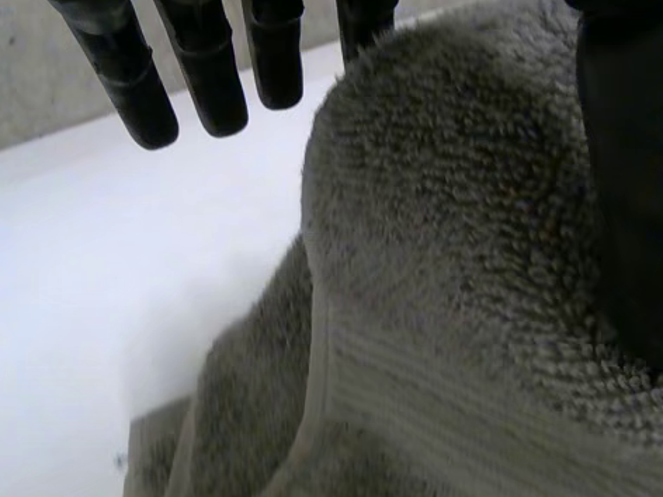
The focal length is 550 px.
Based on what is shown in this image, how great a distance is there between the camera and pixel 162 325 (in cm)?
32.2

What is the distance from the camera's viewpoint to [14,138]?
2.087ft

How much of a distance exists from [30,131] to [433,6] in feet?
1.79

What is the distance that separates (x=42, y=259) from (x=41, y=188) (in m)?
0.14

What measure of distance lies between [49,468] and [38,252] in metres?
0.20

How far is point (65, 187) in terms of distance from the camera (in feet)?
1.65

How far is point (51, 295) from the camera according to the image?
0.37m

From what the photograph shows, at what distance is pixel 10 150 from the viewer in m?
0.63

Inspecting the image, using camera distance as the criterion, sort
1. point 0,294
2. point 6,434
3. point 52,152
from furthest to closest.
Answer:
1. point 52,152
2. point 0,294
3. point 6,434

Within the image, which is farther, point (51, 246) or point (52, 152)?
point (52, 152)

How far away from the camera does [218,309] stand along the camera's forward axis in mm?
322

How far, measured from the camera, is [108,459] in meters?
0.26

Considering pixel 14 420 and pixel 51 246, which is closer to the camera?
pixel 14 420

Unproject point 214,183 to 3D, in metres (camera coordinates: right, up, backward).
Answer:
(-0.092, 0.051, -0.446)

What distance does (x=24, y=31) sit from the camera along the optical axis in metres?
0.60

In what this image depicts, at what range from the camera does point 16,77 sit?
0.62 metres

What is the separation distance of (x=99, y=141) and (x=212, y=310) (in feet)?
1.16

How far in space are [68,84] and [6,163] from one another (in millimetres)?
113

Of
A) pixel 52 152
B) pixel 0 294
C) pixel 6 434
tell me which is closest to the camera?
pixel 6 434

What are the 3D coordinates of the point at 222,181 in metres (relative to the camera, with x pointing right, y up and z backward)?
(-0.085, 0.053, -0.446)

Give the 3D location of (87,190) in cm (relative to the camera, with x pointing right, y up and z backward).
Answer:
(-20.6, 4.9, -48.6)

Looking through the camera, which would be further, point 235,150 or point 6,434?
point 235,150

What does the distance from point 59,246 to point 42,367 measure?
0.410 ft
